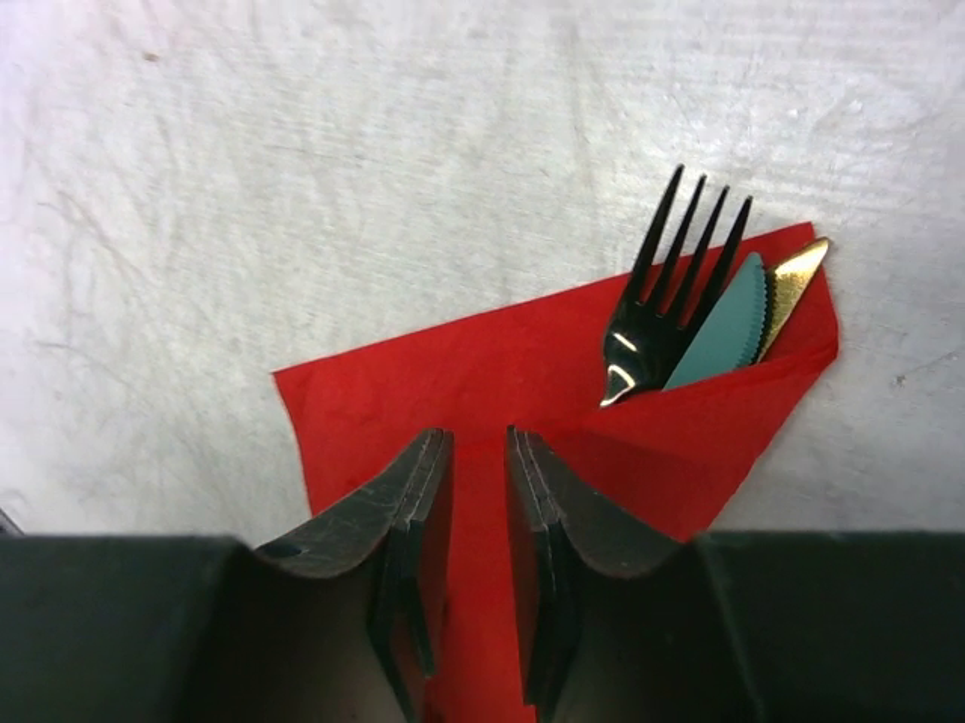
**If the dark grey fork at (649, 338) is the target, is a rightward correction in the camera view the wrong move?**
no

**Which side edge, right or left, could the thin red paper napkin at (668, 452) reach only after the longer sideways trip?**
left

